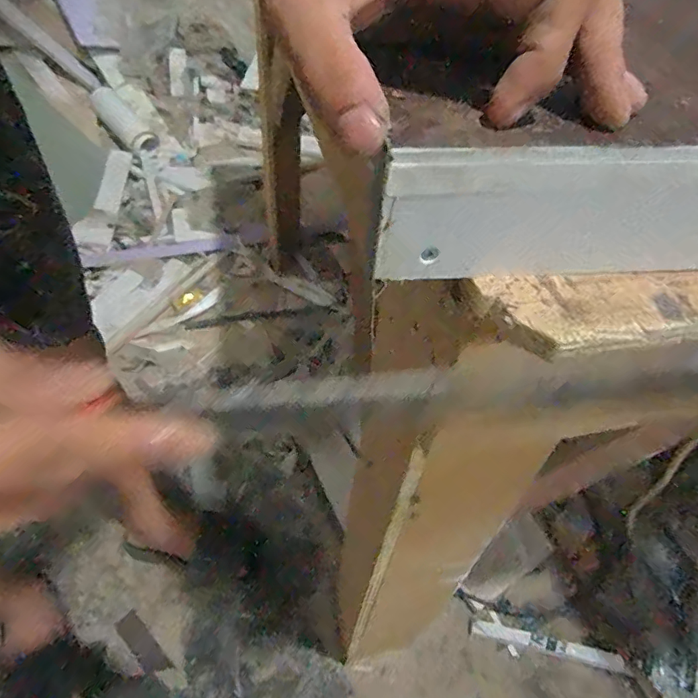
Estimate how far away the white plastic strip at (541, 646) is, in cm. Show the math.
Opposite edges: (470, 625), (627, 667)
Actual span ≈ 27.4 cm
Apparent span = √((627 − 470)² + (667 − 625)²) = 163 px
Focal length ≈ 500 px
Depth = focal length × actual span ÷ apparent span = 500 × 27.4 ÷ 163 = 84.0 cm
